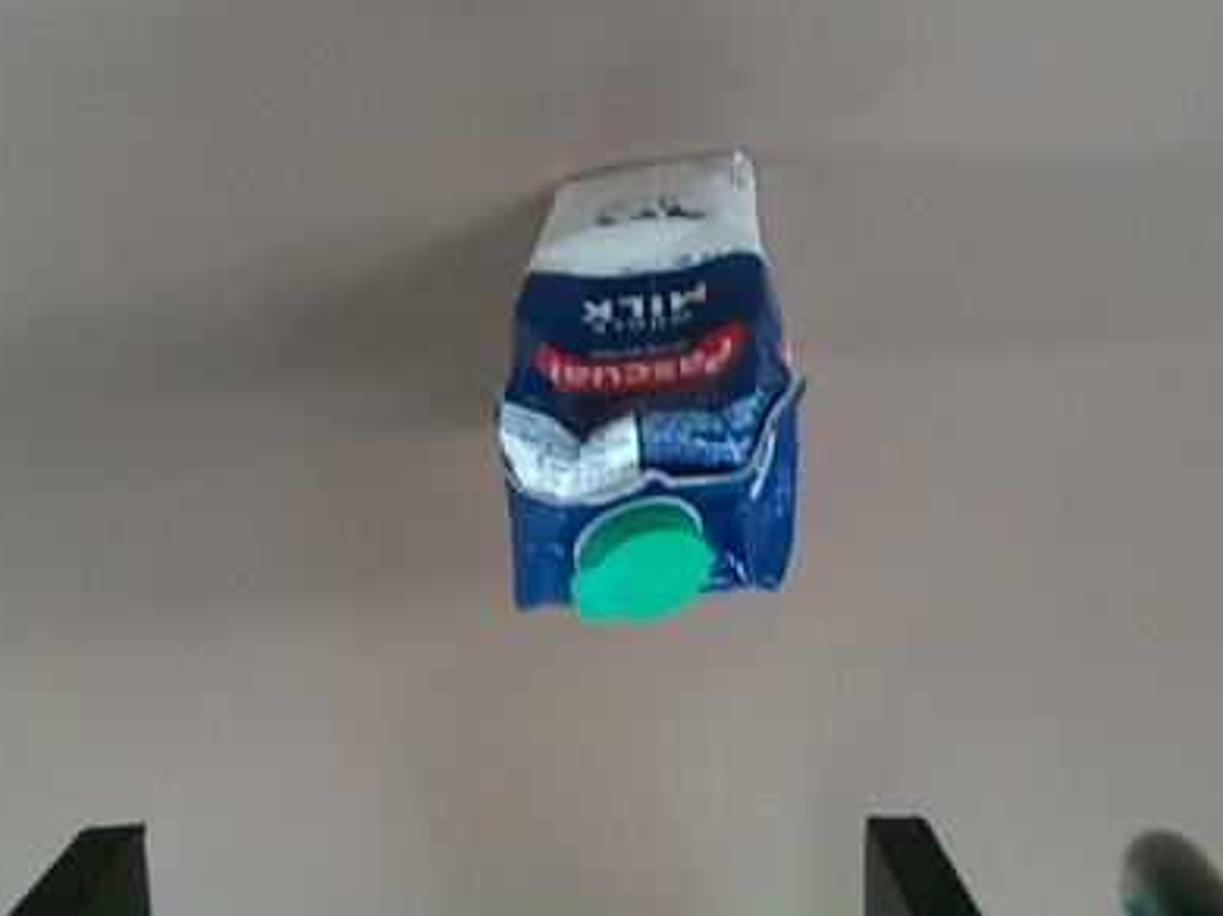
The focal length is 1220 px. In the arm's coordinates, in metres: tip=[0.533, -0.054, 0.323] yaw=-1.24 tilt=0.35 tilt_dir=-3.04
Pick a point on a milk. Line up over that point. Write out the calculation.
Milk: pixel (650, 428)
Where the gripper would land: (586, 362)
Offset right in the image ≈ 0.017 m
Offset up in the image ≈ -0.003 m
Image right, in the arm's axes = (cos(yaw), sin(yaw)) = (cos(-1.24), sin(-1.24)) = (0.325, -0.946)
Image up, in the arm's axes = (-sin(yaw), cos(yaw)) = (0.946, 0.325)
Move = offset right × image right + offset up × image up = 0.017 × (0.325, -0.946) + (-0.003) × (0.946, 0.325) = (0.003, -0.017) m
New position = tip + move = (0.533, -0.054) + (0.003, -0.017) = (0.536, -0.071) m
Distance to move = √(0.003² + (-0.017)²) = 0.017 m
Already lined up (within 0.02 m)? 0.017 < 0.02, so yes
